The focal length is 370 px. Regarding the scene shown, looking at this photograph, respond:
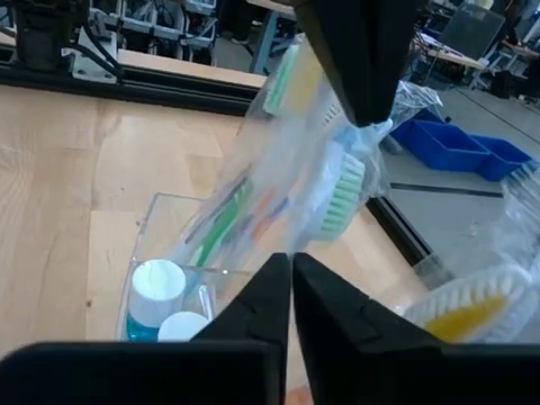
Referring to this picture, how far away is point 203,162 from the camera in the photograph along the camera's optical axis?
1.321ft

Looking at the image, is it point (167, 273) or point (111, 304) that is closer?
point (167, 273)

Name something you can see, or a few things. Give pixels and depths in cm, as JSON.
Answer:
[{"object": "wrapped toothbrush", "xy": [334, 194], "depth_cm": 11.8}]

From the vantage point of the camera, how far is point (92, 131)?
38.4cm

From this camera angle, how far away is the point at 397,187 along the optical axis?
243.4 cm

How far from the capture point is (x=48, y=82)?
41.1 centimetres

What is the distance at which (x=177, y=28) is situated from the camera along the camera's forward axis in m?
1.898

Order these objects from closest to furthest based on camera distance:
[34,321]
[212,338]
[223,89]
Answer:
[212,338]
[34,321]
[223,89]

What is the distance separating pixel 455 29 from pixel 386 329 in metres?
3.728

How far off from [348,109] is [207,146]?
350 mm

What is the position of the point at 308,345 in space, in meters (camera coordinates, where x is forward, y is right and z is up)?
(0.085, 0.009, -0.034)

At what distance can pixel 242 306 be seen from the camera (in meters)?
0.070

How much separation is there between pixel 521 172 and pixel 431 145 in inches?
33.90

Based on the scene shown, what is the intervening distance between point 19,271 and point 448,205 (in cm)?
259.2

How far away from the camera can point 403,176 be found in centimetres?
259.2

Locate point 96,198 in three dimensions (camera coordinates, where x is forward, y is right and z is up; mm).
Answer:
(307, -151, 3)

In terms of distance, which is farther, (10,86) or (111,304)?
(10,86)

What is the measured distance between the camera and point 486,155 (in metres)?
2.951
